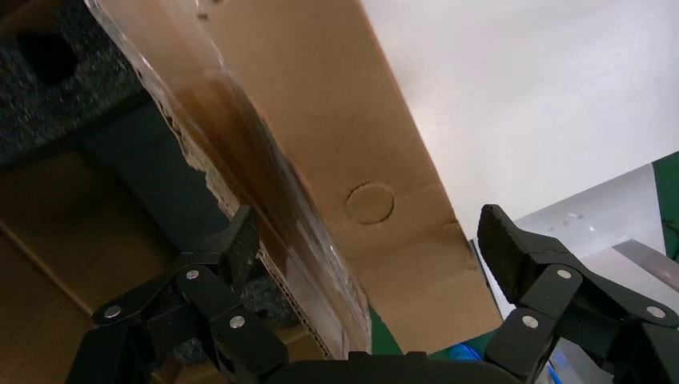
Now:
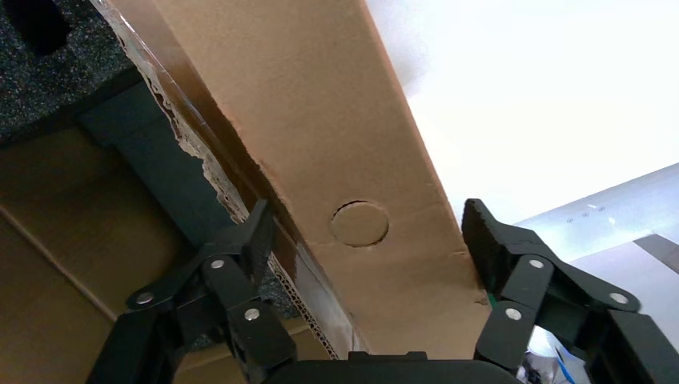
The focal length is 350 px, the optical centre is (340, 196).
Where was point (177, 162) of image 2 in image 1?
[176, 179]
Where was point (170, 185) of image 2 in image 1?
[168, 202]
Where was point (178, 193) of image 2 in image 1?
[175, 210]
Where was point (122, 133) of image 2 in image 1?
[122, 154]
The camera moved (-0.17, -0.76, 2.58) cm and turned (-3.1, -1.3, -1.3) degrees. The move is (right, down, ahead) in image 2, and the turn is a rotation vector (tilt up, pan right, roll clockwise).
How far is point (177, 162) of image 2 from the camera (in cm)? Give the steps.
Match in image 1: (176, 179)
Lens distortion: small
With the camera's turn undone = (176, 179) rotated by (3.1, 1.3, 1.3) degrees = (186, 157)
Disparity in x = 186 - 177 = 9 px, too small to triangulate
Depth ≈ 45.7 cm
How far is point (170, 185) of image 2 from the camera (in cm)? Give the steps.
Match in image 1: (168, 202)
Lens distortion: small
With the camera's turn undone = (168, 202) rotated by (3.1, 1.3, 1.3) degrees = (178, 179)
Disparity in x = 178 - 170 = 8 px, too small to triangulate
Depth ≈ 47.3 cm
